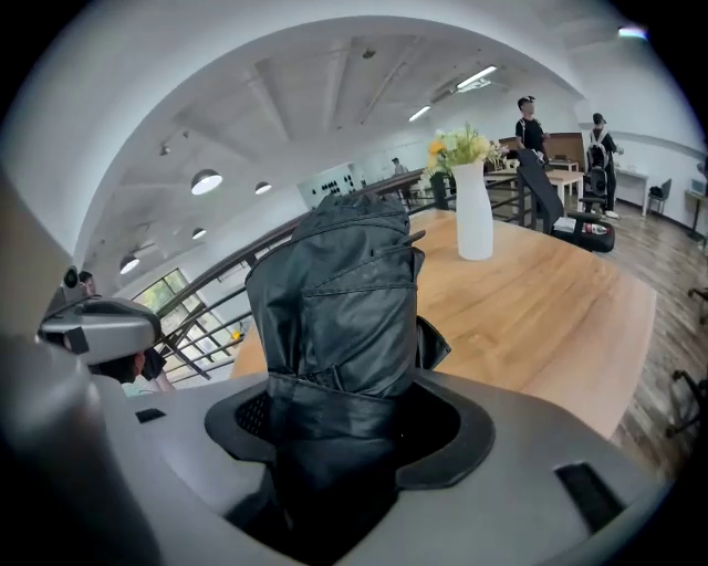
**i need the depth for the surface at (283, 167)
I need it in feet. Digits only.**
15.8

**Is the surface at (219, 155) or is the surface at (387, 186) the farther one from the camera?**
surface at (219, 155)

**Which is closest to the camera between the surface at (218, 195) and the surface at (475, 194)?**
surface at (475, 194)

**Which is closer to where the photo was taken from, the surface at (268, 205) or the surface at (455, 243)?**
surface at (455, 243)

**What's the straight distance from the surface at (219, 155) over to the surface at (475, 194) (feet)? Digits only.**
17.8

